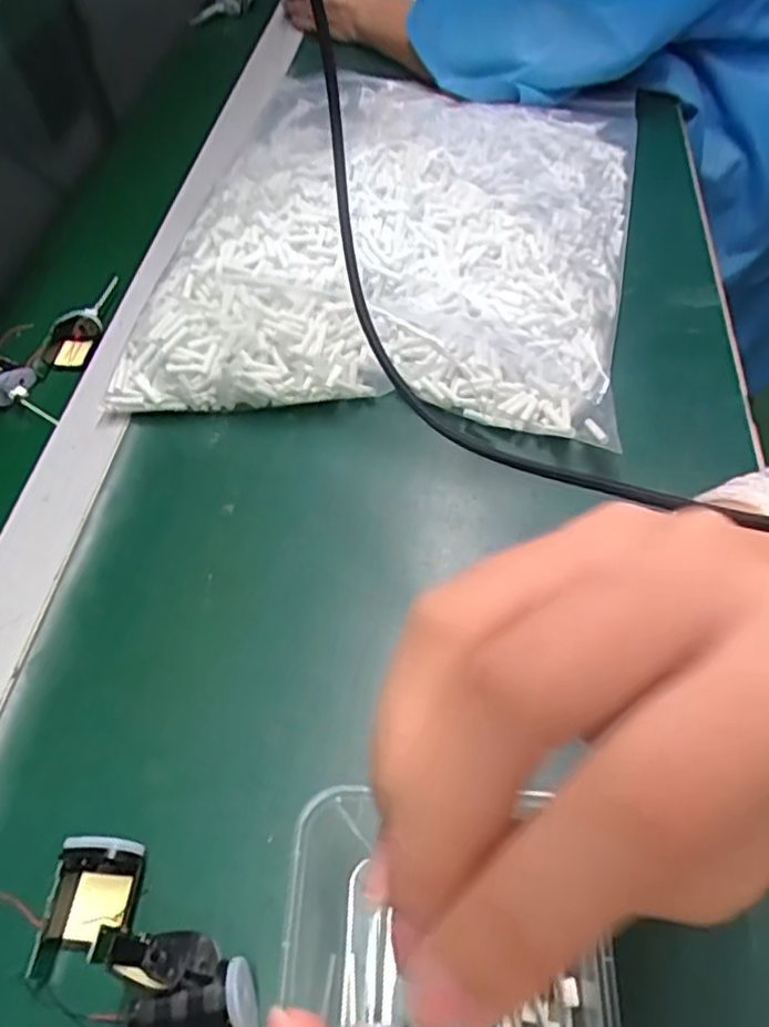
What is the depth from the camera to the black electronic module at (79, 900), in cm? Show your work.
Edge pixels: (85, 836), (45, 982)
Physical span across the view ~ 6.3 cm
Apparent span = sqrt((85 - 45)**2 + (982 - 836)**2) = 151 px
Focal length ~ 710 px
Distance = focal length * physical span / apparent span = 710 * 6.3 / 151 = 29.6 cm
